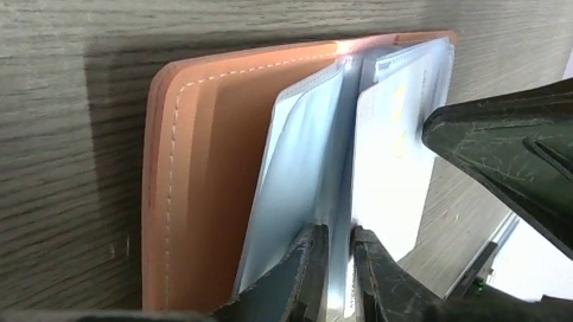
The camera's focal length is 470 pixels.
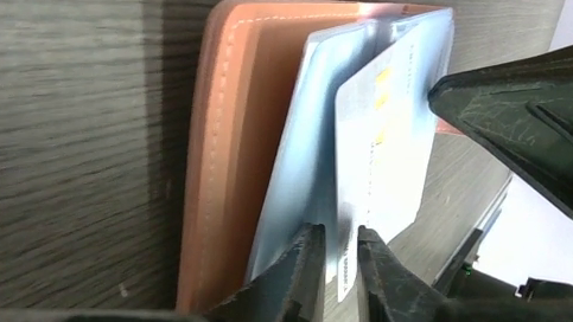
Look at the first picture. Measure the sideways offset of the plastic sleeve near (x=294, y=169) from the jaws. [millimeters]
10 mm to the left.
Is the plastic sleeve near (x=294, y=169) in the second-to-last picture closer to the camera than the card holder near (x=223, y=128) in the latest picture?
Nope.
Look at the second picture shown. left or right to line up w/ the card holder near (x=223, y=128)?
Left.
